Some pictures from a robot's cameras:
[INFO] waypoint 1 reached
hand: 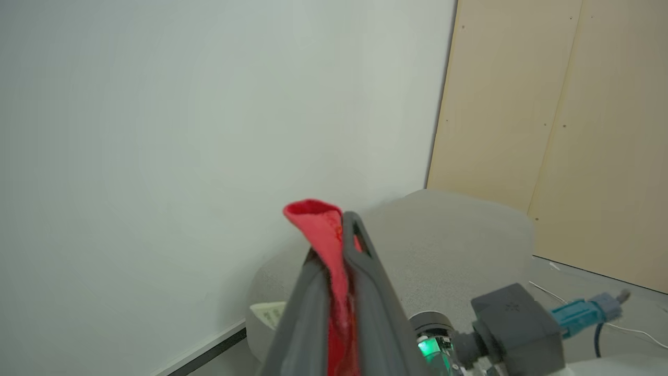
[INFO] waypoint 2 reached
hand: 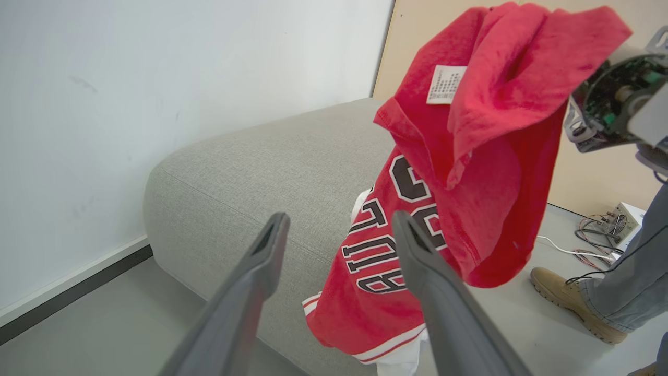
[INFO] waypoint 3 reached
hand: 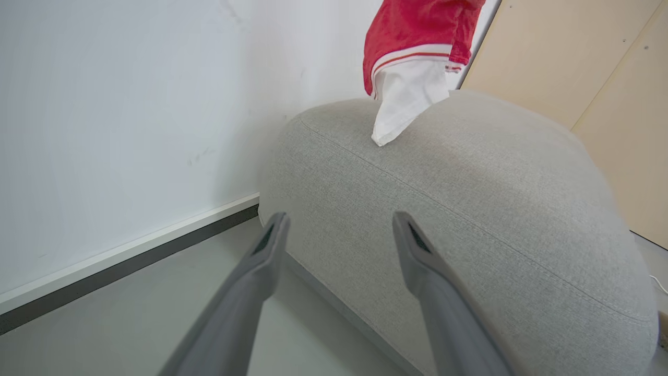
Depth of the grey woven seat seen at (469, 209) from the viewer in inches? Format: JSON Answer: {"estimate_in": 11.4}
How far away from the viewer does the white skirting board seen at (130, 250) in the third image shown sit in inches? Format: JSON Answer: {"estimate_in": 17.3}
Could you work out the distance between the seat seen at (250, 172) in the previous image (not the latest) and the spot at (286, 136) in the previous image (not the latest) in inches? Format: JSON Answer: {"estimate_in": 6.5}
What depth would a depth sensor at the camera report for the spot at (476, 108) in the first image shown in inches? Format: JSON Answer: {"estimate_in": 50.0}
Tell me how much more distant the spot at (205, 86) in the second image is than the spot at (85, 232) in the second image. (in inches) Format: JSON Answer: {"estimate_in": 4.6}
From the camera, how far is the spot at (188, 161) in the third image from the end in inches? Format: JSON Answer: {"estimate_in": 22.0}
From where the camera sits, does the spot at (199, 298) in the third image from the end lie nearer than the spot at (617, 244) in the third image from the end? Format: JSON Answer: {"estimate": true}
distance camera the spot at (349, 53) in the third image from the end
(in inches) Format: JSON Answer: {"estimate_in": 33.5}
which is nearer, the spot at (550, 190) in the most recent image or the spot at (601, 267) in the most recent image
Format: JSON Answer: {"estimate": "spot at (601, 267) in the most recent image"}
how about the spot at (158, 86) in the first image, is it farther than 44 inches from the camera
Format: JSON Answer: {"estimate": false}
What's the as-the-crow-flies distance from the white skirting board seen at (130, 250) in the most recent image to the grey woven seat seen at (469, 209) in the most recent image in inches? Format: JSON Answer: {"estimate_in": 21.4}
